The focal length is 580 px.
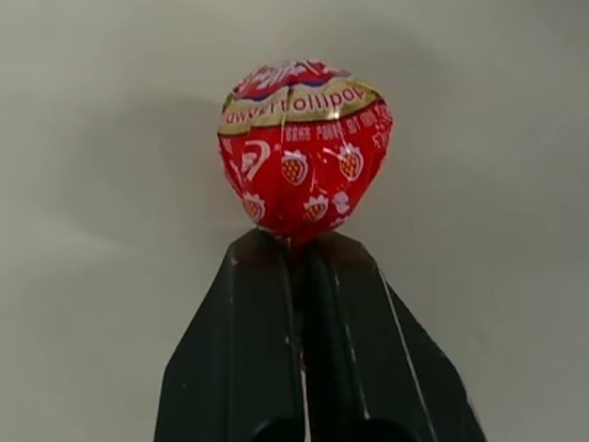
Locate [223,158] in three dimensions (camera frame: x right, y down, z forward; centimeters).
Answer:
(-1.1, -1.0, 9.0)

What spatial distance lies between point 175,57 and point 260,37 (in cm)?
1.7

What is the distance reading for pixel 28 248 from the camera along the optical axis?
0.337 feet

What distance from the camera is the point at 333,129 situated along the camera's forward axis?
0.274 feet

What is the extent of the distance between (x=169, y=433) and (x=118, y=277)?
0.05 meters

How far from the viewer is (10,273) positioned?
0.10 meters

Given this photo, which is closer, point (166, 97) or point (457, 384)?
point (457, 384)

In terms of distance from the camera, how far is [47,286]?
0.333ft

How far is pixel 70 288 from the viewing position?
0.10 meters

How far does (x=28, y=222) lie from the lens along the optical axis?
104mm

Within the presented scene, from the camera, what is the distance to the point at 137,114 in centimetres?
10.8

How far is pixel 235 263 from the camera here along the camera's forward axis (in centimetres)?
8.0

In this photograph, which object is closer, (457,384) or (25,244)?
(457,384)

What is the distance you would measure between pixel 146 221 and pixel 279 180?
33 mm

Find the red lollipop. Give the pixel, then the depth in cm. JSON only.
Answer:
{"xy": [301, 149], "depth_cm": 8.2}

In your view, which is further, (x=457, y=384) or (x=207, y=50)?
(x=207, y=50)

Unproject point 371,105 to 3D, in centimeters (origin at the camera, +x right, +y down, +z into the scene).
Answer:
(1.1, -1.8, 8.9)
